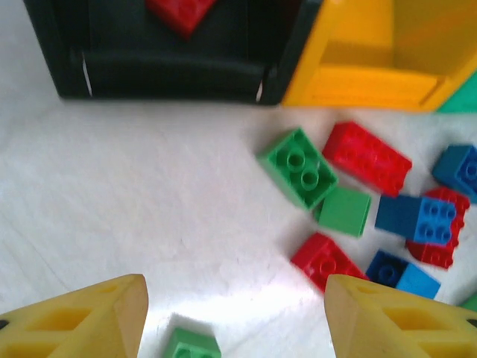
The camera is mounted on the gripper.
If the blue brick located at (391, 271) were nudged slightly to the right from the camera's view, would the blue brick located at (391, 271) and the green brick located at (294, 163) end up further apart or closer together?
further apart
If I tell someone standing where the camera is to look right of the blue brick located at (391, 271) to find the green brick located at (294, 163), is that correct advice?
no
